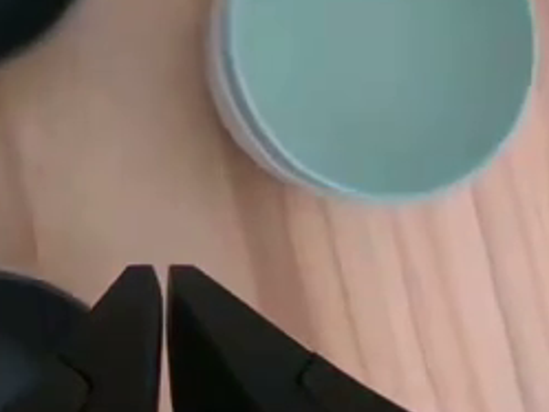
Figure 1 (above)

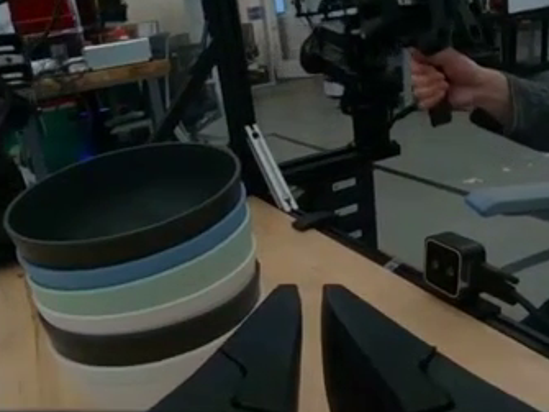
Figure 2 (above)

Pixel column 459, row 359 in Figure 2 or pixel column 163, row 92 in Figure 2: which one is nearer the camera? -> pixel column 459, row 359 in Figure 2
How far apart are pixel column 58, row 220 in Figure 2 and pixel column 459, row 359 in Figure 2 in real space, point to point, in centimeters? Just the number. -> 30.6
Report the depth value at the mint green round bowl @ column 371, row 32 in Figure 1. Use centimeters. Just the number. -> 39.9
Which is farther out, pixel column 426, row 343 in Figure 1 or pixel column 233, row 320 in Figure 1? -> pixel column 426, row 343 in Figure 1
